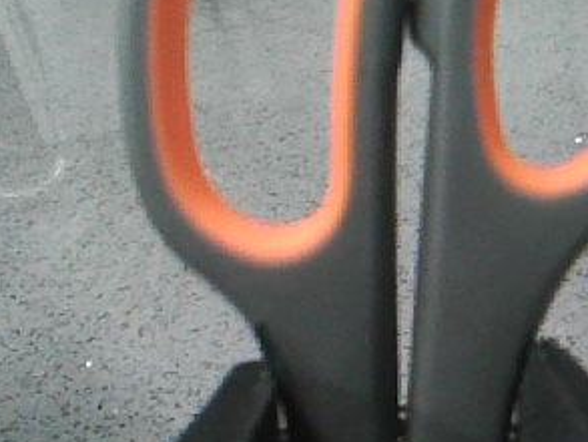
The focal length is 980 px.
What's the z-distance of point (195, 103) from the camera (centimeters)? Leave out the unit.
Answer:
57.7
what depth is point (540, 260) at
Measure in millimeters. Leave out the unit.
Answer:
96
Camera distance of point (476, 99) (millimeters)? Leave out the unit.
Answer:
94
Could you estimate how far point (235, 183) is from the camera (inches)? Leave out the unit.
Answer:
18.6
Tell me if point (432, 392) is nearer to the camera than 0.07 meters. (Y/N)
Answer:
N
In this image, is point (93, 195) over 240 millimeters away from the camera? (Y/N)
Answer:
Y
